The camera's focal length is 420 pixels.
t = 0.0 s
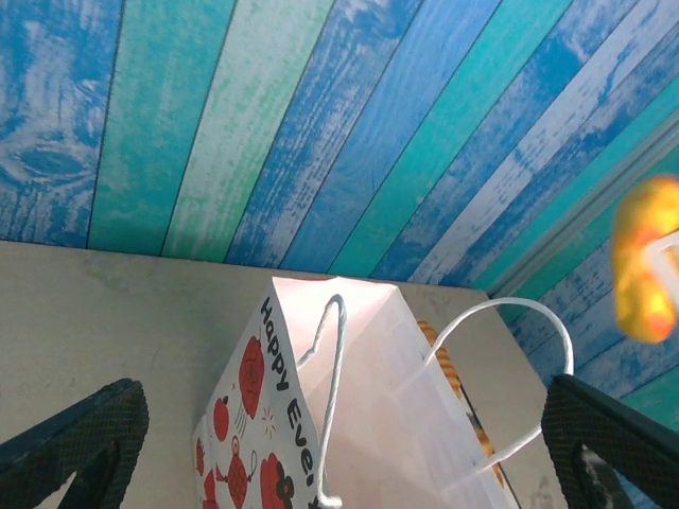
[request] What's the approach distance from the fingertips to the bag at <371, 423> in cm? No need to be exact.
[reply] Around 17 centimetres
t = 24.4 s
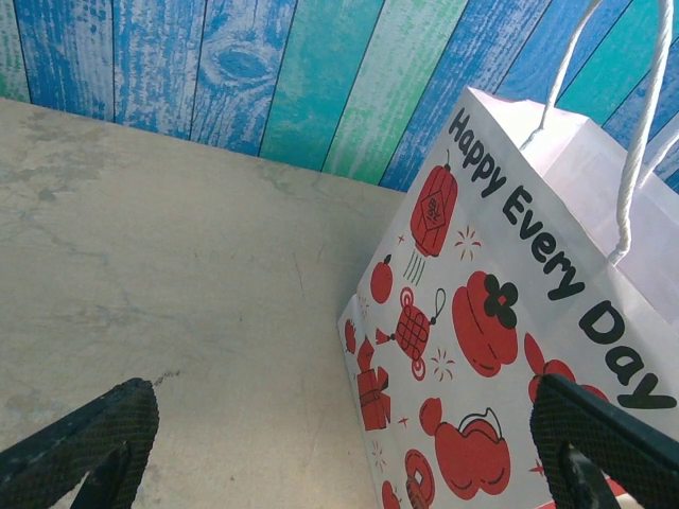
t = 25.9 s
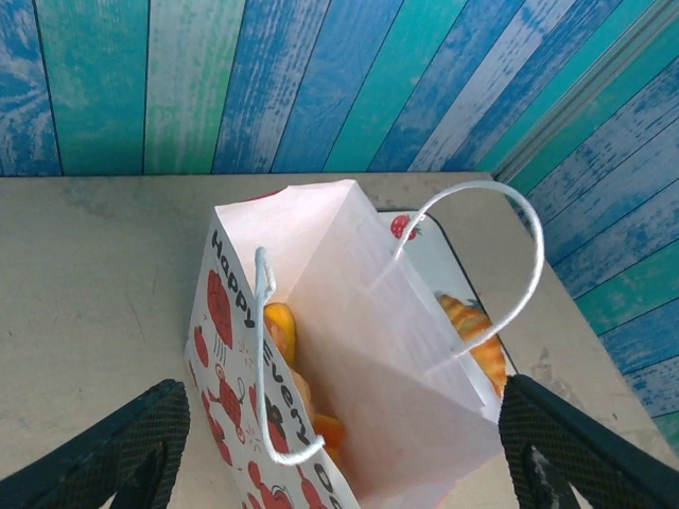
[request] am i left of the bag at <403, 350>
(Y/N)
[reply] Y
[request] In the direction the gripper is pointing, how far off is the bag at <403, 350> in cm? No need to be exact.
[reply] Around 18 centimetres
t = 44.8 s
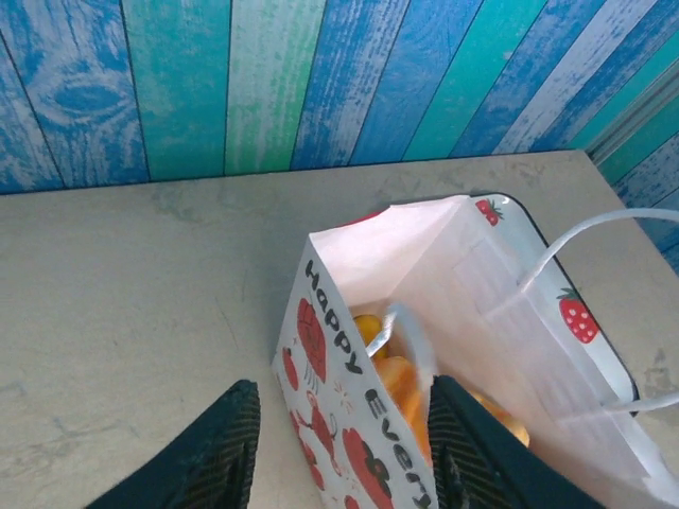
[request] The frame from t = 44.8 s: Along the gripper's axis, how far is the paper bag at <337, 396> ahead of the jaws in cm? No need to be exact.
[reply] Around 11 centimetres
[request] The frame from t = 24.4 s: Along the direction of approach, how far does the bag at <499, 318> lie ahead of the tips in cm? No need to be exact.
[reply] Around 11 centimetres
